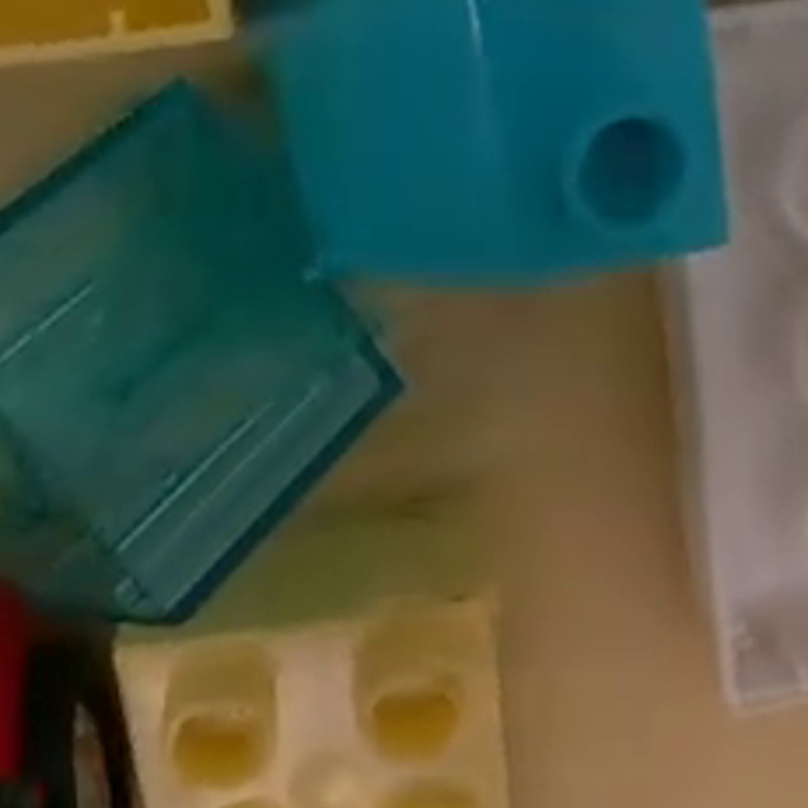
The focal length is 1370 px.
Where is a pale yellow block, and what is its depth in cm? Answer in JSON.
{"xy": [323, 718], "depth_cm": 12.0}
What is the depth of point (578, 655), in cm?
13.8
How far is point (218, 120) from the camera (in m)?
0.110
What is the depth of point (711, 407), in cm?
12.3
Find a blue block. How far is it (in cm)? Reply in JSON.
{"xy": [120, 372], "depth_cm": 10.4}
